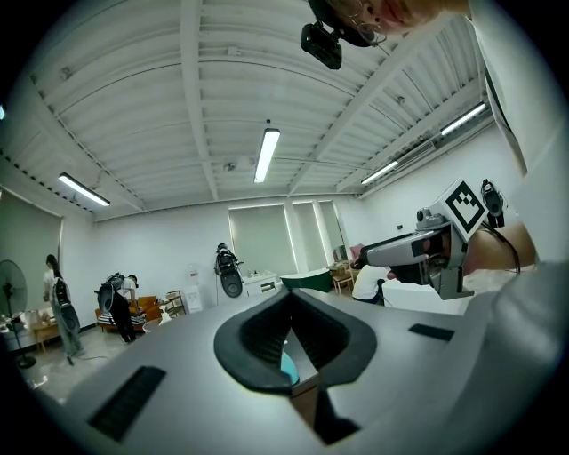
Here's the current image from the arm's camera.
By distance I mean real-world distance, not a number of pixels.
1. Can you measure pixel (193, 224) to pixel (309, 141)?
About 3.08 metres.
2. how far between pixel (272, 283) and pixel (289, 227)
About 1.61 metres.
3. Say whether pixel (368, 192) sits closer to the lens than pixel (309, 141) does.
No.
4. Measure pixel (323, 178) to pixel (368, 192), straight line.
About 2.17 metres.
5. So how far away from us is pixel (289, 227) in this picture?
About 3.72 metres.
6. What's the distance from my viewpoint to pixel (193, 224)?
About 2.83 metres.
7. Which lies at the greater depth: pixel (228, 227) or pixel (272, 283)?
Pixel (228, 227).
